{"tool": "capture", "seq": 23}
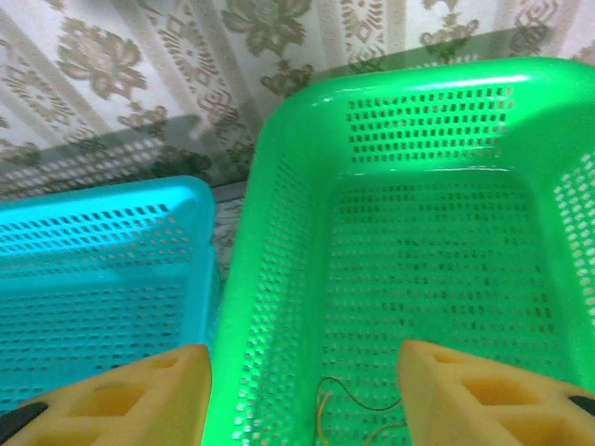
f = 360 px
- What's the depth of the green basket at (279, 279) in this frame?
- Roughly 26.7 cm.
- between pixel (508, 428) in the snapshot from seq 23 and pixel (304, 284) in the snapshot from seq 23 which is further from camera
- Pixel (304, 284) in the snapshot from seq 23.
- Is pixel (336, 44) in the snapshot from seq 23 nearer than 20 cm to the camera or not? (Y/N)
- N.
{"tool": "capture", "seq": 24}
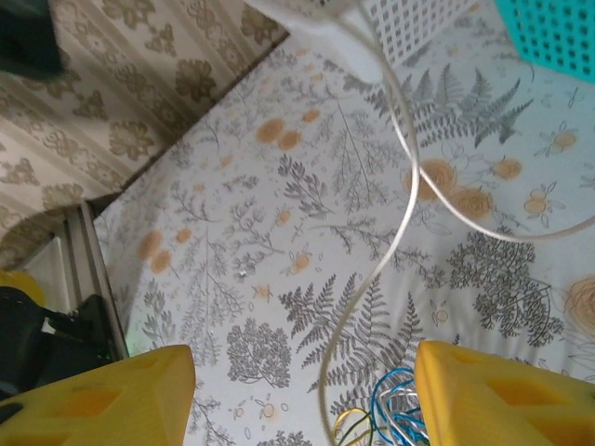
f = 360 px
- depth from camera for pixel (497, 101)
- Roughly 31.1 cm.
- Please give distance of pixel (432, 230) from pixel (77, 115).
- Roughly 51.2 cm.
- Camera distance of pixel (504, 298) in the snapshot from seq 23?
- Roughly 27.9 cm.
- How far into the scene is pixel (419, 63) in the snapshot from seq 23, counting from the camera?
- Roughly 32.5 cm.
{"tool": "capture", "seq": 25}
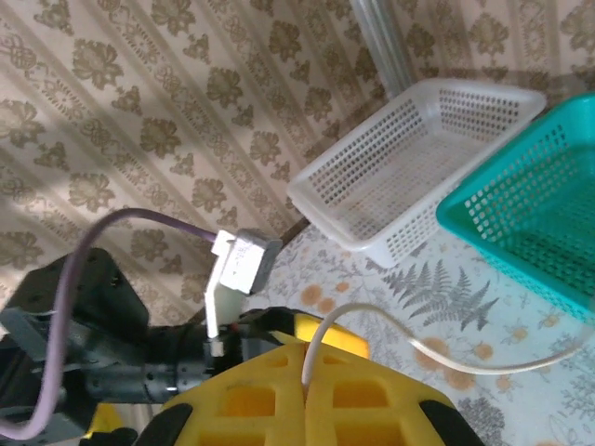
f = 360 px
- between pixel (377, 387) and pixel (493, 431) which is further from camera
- Pixel (493, 431).
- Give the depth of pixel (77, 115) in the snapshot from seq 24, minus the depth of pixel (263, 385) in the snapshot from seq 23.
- 28.5 cm.
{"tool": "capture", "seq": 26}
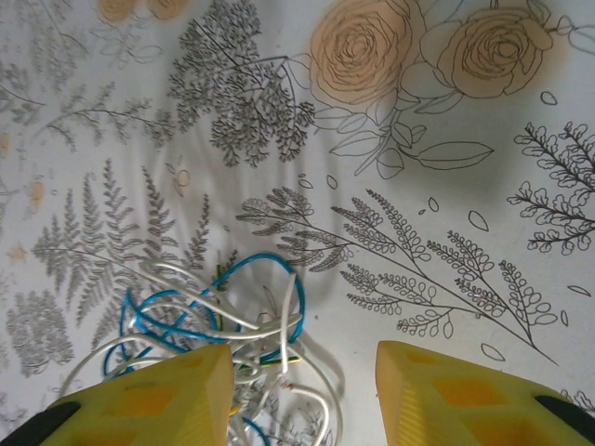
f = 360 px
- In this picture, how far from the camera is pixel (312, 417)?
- Roughly 12.6 cm.
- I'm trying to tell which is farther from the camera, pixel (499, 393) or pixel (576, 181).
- Pixel (576, 181).
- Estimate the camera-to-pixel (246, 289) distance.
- Roughly 14.2 cm.
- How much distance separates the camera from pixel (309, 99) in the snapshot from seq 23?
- Roughly 30.5 cm.
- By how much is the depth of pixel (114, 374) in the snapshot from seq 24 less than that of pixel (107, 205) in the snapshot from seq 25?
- 52.7 cm.
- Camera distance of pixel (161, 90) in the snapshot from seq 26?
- Roughly 16.9 cm.
